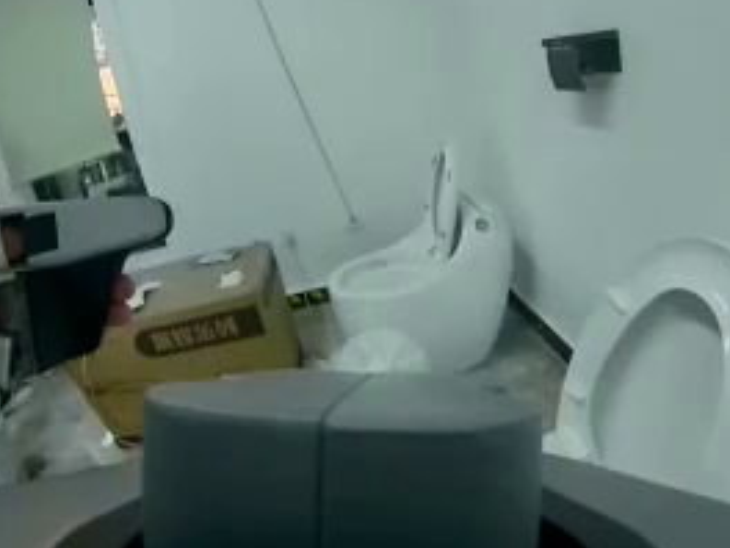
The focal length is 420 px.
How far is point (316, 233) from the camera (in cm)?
214.3
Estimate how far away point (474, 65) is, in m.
1.580
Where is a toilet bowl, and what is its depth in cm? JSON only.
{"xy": [435, 286], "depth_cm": 132.5}
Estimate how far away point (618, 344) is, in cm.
55.8
